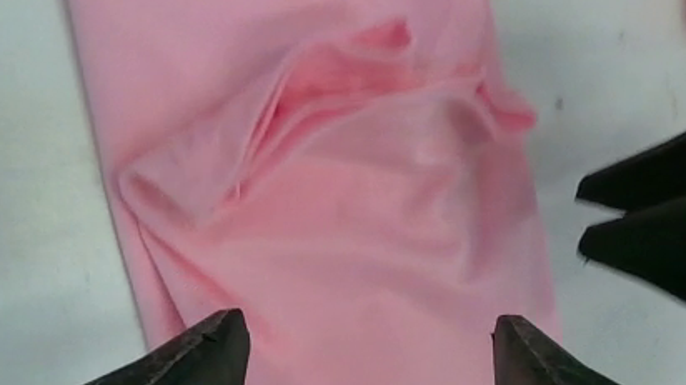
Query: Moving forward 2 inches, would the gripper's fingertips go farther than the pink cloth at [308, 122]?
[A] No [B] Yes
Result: [A] No
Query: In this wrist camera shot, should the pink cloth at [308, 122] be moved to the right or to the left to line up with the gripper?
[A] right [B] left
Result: [A] right
